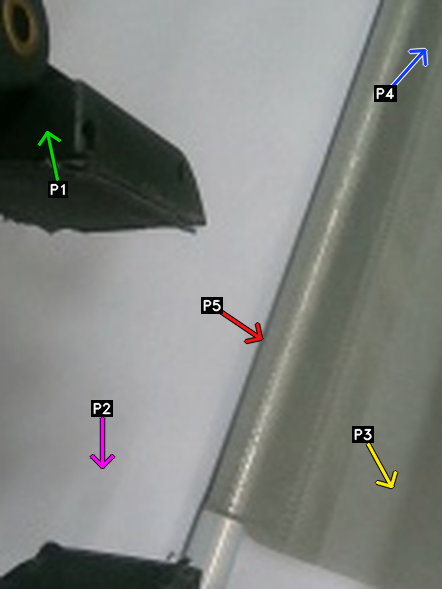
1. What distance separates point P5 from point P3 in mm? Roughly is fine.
70 mm
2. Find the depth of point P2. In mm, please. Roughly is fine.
152 mm
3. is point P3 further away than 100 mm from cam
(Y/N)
Y
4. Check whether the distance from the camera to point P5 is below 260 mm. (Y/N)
Y
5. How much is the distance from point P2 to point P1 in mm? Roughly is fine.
99 mm
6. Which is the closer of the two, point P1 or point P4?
point P1
